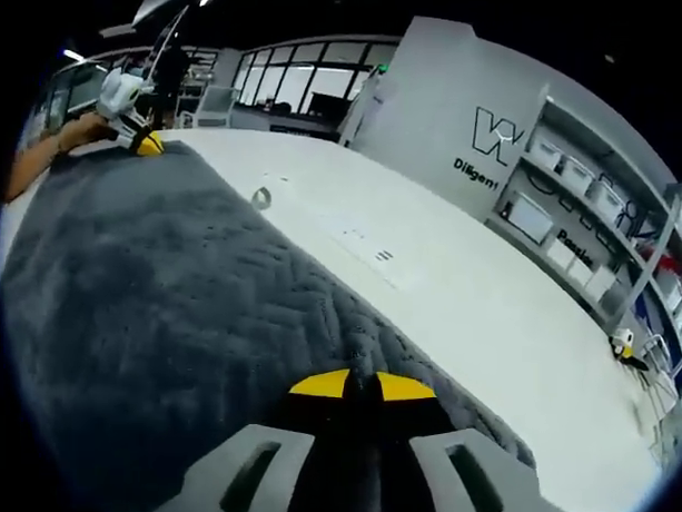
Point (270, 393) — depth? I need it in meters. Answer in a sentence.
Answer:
Point (270, 393) is at a depth of 0.093 meters.
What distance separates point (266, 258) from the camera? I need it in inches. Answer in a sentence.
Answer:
The depth of point (266, 258) is 6.5 inches.
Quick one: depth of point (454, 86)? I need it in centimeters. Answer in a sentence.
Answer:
From the lens, point (454, 86) is about 179.9 centimeters away.
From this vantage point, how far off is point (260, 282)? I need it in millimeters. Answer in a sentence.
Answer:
From the lens, point (260, 282) is about 145 millimeters away.
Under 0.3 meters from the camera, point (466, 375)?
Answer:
yes
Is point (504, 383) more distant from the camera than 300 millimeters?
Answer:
no
